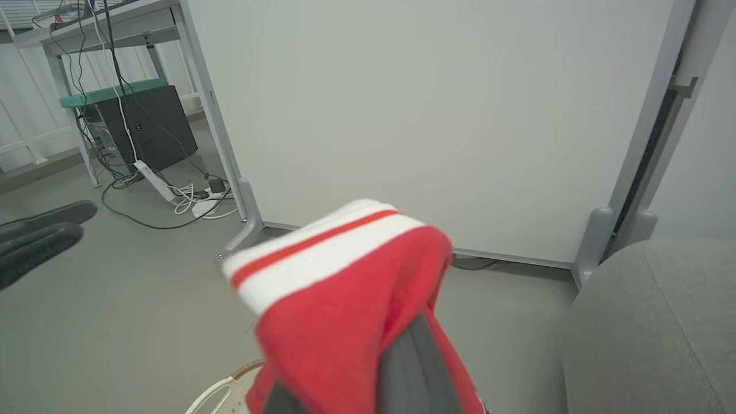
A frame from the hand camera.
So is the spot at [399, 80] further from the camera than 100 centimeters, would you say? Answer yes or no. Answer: no
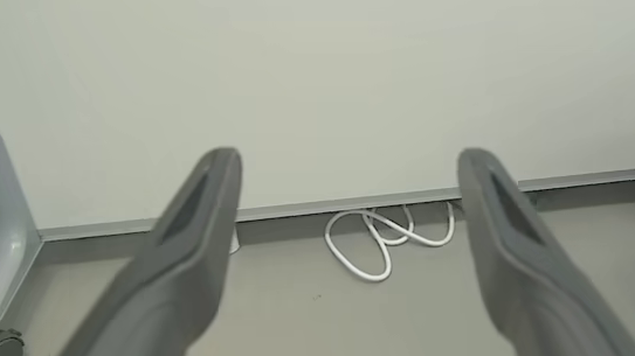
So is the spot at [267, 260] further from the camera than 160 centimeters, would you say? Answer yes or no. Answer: no
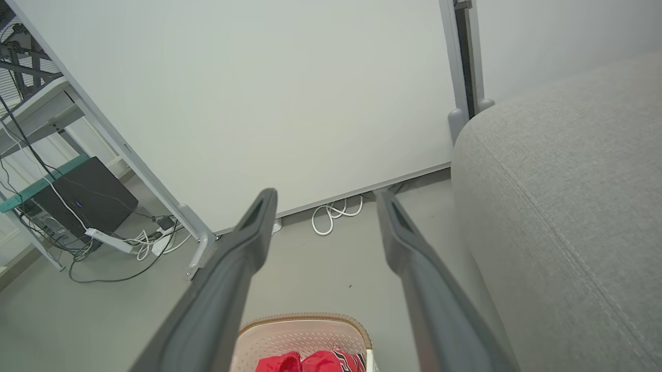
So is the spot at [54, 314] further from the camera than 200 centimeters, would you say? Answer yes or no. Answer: no
